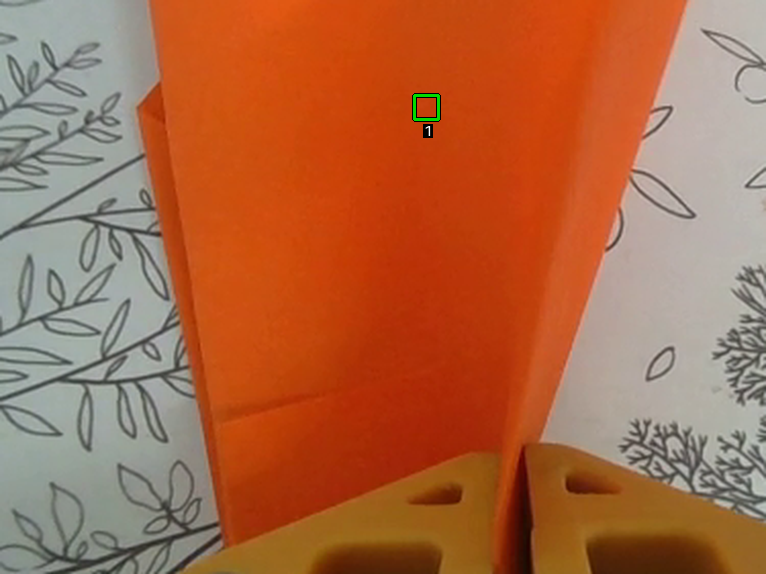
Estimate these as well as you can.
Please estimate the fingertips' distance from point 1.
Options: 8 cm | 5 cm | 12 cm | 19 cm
5 cm

